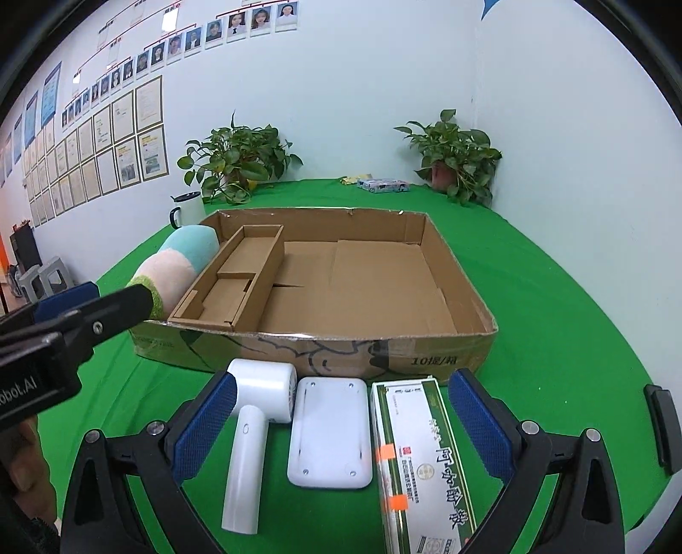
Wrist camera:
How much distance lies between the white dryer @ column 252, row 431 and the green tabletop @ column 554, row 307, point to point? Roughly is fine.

526mm

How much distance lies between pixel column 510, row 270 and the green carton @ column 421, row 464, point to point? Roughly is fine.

482mm

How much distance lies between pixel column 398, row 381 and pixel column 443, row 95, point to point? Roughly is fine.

1332mm

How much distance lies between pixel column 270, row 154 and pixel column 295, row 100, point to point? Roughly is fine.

343mm

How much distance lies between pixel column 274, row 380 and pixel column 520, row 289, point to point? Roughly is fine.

469mm

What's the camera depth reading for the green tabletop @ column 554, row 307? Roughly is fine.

374mm

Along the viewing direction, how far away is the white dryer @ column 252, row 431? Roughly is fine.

185mm

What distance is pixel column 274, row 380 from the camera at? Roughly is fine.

212mm

